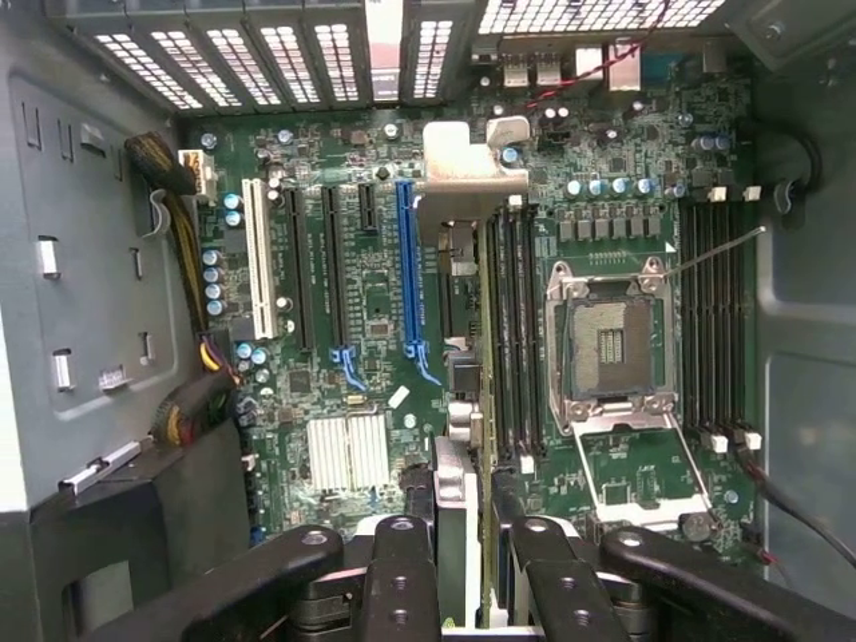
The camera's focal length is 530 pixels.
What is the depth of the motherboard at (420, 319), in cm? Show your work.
Actual size ≈ 31.7 cm
Edge pixels: (212, 324), (753, 312)
Size in pixels = √((753 - 212)² + (324 - 312)²) = 541 px
Distance = focal length · actual size / size in pixels = 530 · 31.7 / 541 = 31.1 cm
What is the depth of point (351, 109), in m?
0.29
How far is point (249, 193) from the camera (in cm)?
27.7
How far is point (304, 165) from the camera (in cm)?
29.1
